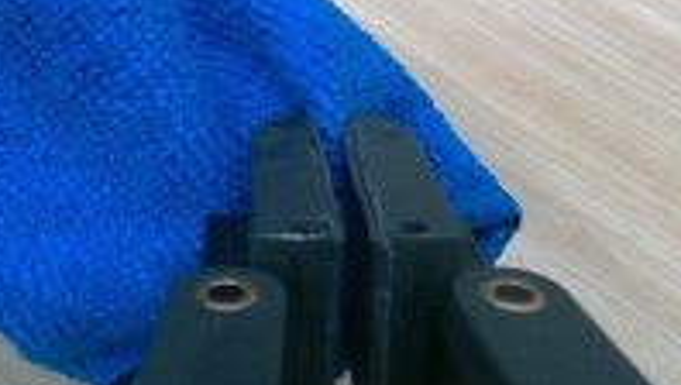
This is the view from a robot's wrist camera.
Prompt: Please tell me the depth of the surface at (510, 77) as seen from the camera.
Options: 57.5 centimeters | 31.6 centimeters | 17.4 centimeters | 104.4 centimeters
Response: 17.4 centimeters

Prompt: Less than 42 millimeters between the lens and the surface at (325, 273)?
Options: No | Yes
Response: No

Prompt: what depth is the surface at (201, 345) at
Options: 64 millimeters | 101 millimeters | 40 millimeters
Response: 64 millimeters

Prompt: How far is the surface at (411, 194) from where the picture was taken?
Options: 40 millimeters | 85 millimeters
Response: 85 millimeters

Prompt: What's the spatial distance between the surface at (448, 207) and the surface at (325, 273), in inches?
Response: 0.6 inches

